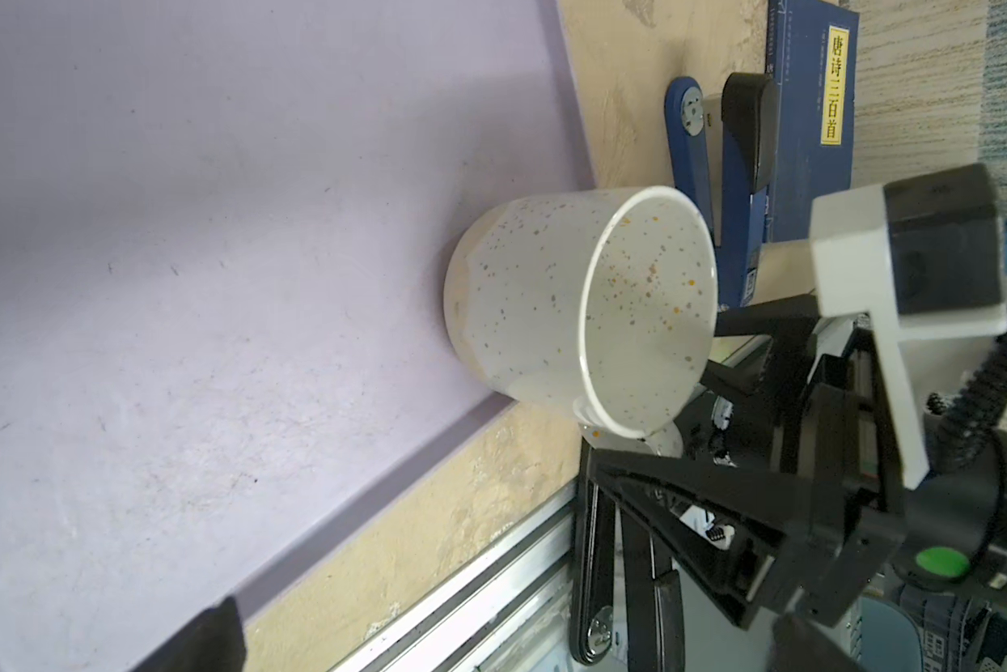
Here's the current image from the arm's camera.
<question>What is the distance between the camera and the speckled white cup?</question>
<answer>18.5 cm</answer>
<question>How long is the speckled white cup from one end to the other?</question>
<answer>11.9 cm</answer>
